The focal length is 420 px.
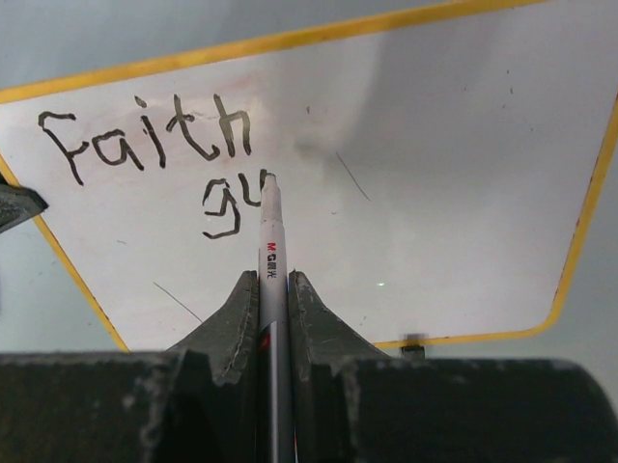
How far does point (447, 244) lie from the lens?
0.766 ft

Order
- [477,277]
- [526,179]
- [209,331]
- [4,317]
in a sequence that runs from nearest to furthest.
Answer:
1. [209,331]
2. [526,179]
3. [477,277]
4. [4,317]

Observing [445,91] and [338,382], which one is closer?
[338,382]

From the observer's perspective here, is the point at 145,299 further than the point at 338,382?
Yes

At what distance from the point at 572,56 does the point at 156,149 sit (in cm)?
18.4

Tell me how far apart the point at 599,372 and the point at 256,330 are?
0.289 meters

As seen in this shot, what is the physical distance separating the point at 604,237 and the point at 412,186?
0.599 feet

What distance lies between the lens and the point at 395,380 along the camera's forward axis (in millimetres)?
34

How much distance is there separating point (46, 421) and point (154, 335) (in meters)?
0.275

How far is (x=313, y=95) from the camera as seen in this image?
183 mm

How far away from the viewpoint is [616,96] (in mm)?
184

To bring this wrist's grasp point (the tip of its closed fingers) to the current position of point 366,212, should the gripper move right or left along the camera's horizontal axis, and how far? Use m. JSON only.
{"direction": "right", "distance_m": 0.042}

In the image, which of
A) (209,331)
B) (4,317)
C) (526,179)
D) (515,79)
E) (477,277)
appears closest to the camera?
(209,331)

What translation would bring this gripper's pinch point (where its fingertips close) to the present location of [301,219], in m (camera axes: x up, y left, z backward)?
(0.024, -0.008, -0.075)

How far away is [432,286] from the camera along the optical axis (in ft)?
0.832

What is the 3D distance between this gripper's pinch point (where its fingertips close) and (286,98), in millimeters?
84

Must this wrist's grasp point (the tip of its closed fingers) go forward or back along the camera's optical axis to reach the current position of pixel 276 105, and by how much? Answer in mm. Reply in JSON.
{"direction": "forward", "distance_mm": 37}

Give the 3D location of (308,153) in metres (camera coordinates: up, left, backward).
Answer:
(0.037, 0.001, -0.200)

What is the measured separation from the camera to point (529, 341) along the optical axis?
296 mm

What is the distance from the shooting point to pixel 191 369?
0.040 meters

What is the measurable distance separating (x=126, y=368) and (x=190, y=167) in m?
0.183

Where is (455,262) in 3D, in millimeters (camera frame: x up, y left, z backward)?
(-18, -82, -241)

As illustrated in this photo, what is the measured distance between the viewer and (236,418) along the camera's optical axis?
0.058m

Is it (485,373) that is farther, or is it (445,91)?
(445,91)

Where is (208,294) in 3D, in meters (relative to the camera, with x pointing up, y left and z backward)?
(-0.040, 0.064, -0.260)

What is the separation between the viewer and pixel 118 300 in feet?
0.861

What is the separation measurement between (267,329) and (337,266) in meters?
0.140
